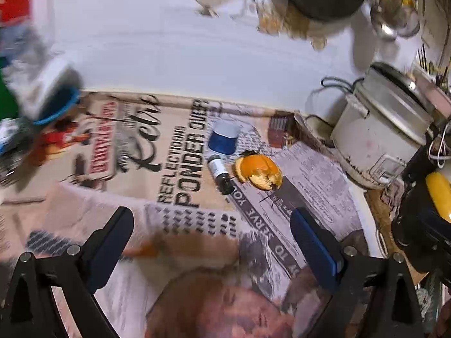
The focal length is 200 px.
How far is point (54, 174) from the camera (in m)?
0.30
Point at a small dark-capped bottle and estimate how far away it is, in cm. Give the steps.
Pixel: (215, 163)
Edge pixels: (211, 155), (229, 194)
Apparent span = √((229 − 211)² + (194 − 155)²) = 43 px
Real span ≈ 7.7 cm
Distance from the camera = focal length × real span ÷ apparent span = 200 × 7.7 ÷ 43 = 35.8 cm
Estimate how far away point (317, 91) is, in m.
0.47
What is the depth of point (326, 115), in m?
0.53
